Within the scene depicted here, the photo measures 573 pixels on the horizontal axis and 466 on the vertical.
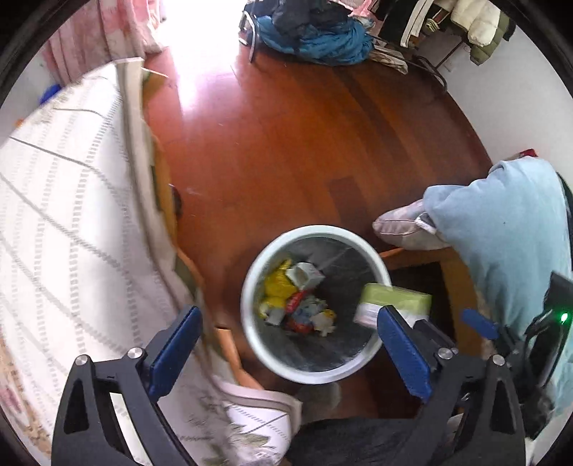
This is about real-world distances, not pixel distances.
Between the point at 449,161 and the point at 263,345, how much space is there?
1285 millimetres

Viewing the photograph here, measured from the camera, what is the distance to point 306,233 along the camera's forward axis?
34.7 centimetres

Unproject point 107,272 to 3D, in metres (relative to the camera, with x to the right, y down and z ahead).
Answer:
(-0.138, 0.023, 0.125)

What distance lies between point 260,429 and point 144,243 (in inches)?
10.52

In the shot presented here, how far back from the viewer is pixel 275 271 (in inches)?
17.89

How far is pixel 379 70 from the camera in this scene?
952 mm

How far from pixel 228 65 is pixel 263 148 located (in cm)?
51.6

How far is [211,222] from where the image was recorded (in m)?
0.585

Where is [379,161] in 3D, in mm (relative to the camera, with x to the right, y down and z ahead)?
(359, -323, 769)

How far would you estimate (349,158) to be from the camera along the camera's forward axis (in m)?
0.734

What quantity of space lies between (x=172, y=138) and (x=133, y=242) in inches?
24.28

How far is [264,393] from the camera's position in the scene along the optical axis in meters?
0.288

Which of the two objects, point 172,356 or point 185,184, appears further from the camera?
point 185,184

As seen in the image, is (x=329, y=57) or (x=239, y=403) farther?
(x=329, y=57)

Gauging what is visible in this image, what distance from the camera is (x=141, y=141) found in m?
0.212

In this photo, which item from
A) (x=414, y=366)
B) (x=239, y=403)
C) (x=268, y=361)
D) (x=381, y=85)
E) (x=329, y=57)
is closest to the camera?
(x=414, y=366)

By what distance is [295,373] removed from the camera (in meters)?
0.295

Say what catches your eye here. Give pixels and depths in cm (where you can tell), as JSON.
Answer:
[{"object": "floor", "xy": [287, 144], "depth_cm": 68.7}, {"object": "quilted white bed", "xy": [63, 215]}, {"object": "round pale-rimmed trash bin", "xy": [250, 286], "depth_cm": 30.9}]
